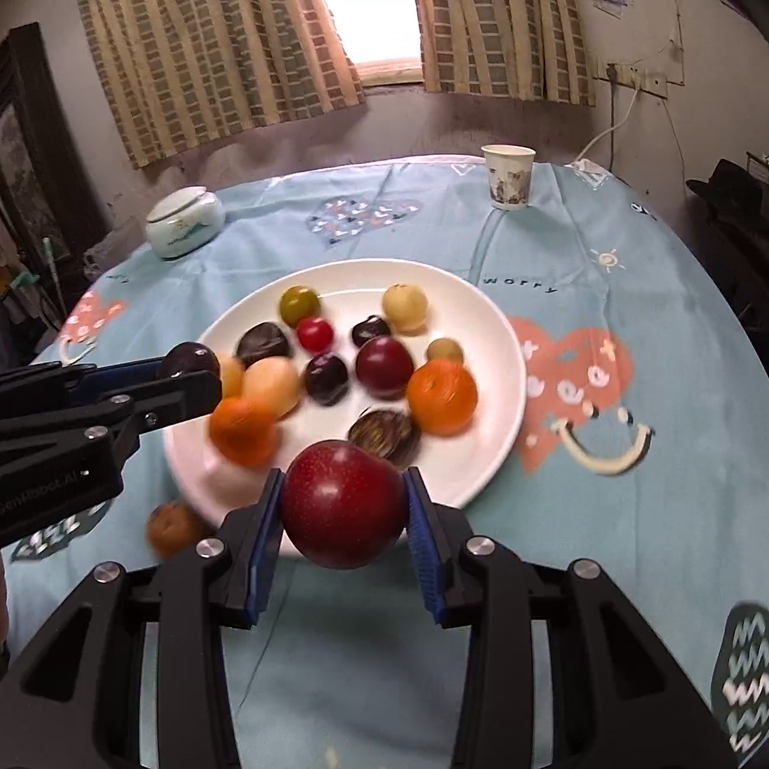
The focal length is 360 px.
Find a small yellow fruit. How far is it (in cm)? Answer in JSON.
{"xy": [270, 383], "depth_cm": 24.7}
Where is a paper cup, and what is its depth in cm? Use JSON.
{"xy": [510, 164], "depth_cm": 35.9}
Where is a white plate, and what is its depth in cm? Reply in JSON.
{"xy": [458, 465], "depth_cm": 20.5}
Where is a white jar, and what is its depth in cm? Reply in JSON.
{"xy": [188, 217], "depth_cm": 48.1}
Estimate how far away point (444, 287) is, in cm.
28.3
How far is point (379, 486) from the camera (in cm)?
10.2
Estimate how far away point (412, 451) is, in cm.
21.0
